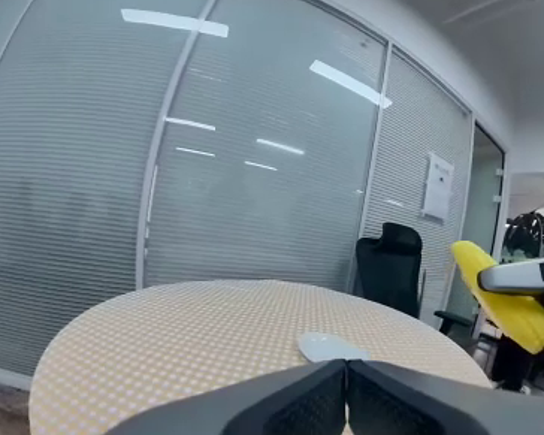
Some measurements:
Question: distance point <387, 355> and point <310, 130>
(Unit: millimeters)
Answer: ~1061mm

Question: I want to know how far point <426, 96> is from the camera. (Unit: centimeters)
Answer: 135.1cm, roughly.

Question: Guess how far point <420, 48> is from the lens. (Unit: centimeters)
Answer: Its depth is about 132.6cm.

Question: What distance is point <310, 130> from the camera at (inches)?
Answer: About 44.8in from the camera.

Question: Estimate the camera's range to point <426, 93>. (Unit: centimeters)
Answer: Depth: 134.8cm.

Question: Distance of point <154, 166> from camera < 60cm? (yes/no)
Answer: no

